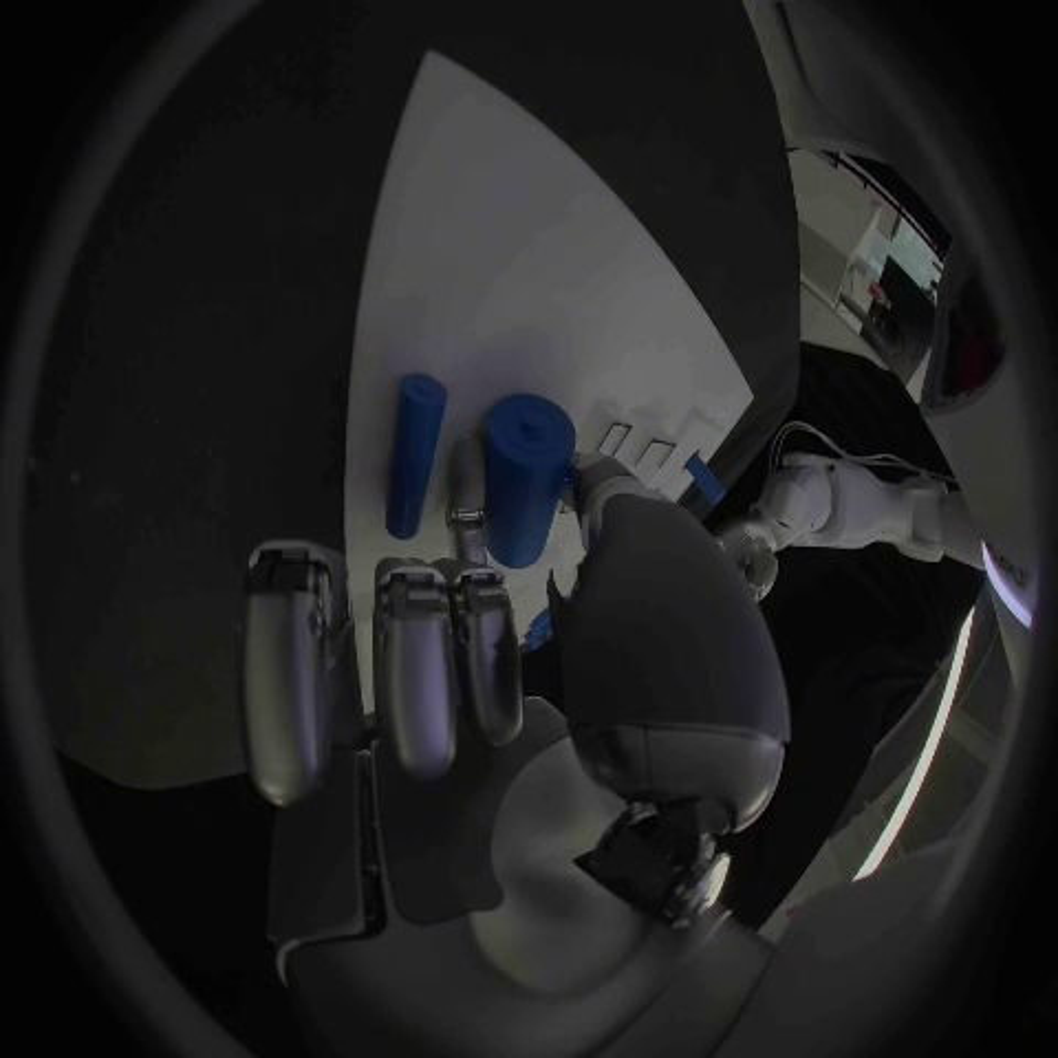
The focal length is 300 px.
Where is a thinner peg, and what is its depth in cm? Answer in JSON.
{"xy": [415, 457], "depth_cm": 8.5}
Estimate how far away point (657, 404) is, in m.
0.158
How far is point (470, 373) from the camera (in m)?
0.087
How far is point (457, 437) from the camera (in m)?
0.102
